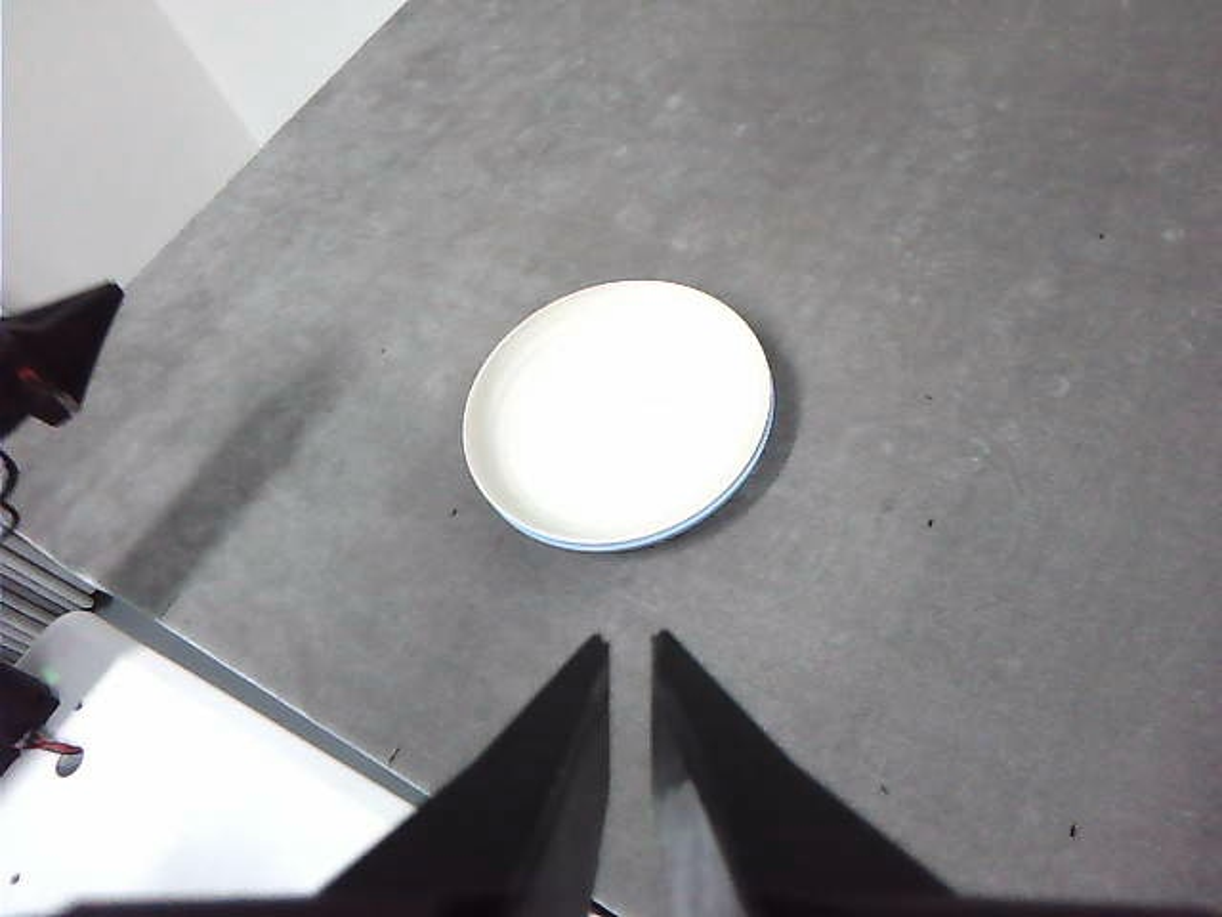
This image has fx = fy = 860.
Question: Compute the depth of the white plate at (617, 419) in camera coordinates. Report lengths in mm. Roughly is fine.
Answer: Roughly 566 mm from the viewpoint.

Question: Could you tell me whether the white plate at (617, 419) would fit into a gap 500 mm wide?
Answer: yep

